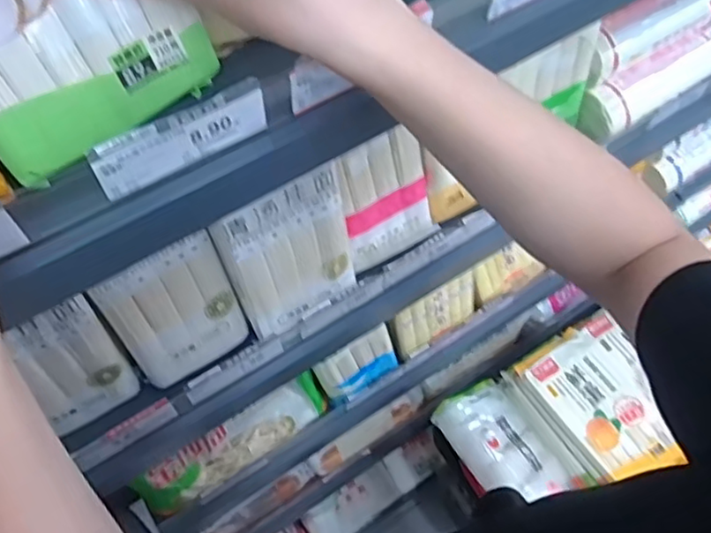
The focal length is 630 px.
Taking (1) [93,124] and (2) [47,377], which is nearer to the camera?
(1) [93,124]

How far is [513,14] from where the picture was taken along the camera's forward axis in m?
0.466

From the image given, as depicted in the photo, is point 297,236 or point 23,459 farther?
point 297,236

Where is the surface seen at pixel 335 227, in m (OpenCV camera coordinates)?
(-0.018, -0.036, 0.577)

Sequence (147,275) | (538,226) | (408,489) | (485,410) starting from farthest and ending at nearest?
(408,489) > (485,410) > (147,275) > (538,226)

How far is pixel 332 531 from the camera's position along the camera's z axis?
1358 millimetres

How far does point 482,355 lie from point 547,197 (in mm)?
857

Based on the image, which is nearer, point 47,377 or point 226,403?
point 47,377

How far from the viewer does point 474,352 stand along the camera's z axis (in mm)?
1173

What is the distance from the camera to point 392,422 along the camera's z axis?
116.0 centimetres

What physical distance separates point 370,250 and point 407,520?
3.621ft

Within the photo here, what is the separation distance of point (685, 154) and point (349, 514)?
97.7 centimetres

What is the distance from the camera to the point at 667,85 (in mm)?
812

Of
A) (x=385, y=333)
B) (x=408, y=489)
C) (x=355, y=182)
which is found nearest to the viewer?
(x=355, y=182)

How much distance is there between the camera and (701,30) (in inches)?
31.27

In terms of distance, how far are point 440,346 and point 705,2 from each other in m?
0.568

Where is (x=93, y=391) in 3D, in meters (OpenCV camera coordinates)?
(-0.237, 0.113, 0.571)

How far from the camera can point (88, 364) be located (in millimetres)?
551

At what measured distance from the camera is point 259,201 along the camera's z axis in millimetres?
502

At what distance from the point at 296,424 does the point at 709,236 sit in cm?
120.3

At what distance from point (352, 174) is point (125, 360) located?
273 millimetres

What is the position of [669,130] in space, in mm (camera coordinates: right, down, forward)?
(523, -226, 1049)

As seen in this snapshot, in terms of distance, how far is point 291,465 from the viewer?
108.9 cm
